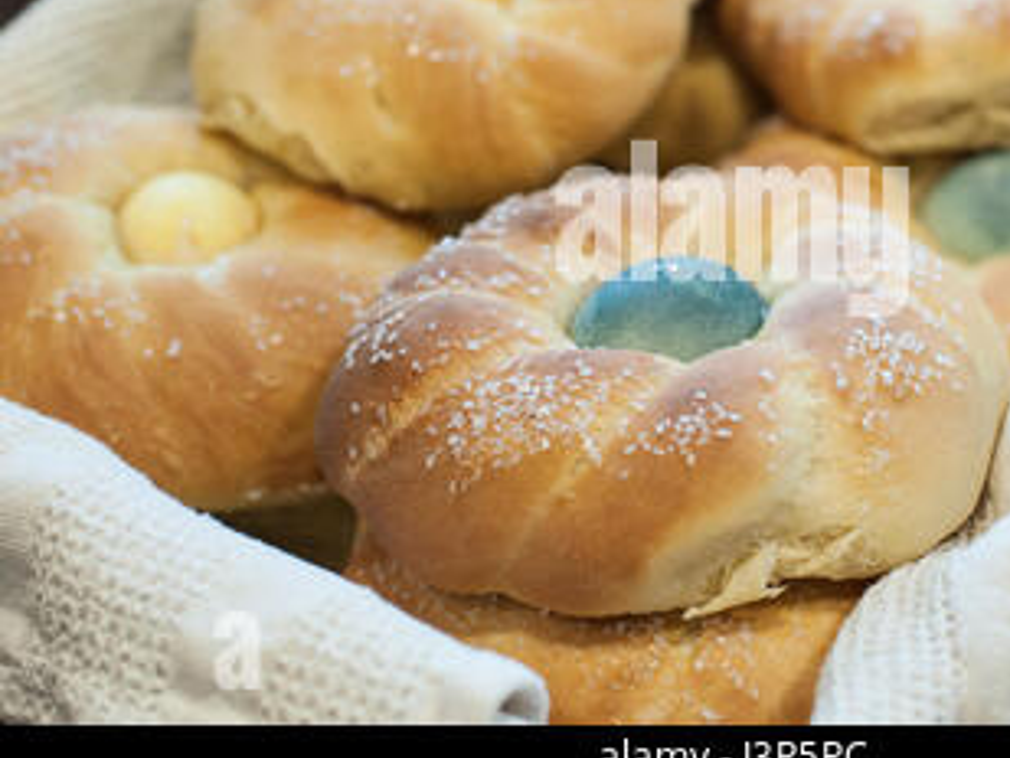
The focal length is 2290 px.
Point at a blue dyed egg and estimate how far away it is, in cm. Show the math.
Location: (671, 308)
Edges: (573, 318), (763, 302)
Size in pixels = sqrt((763 - 573)^2 + (318 - 302)^2) = 191 px
Real size: about 4.5 cm
Depth = focal length * real size / size in pixels = 2290 * 4.5 / 191 = 54.0 cm
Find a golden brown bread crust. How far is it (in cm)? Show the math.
Location: (658, 429)
Edges: (318, 423), (998, 416)
Size in pixels = sqrt((998 - 318)^2 + (423 - 416)^2) = 680 px
Real size: about 15.2 cm
Depth = focal length * real size / size in pixels = 2290 * 15.2 / 680 = 51.2 cm
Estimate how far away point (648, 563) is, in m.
0.496
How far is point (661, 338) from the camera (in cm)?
53.3
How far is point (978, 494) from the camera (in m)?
0.532
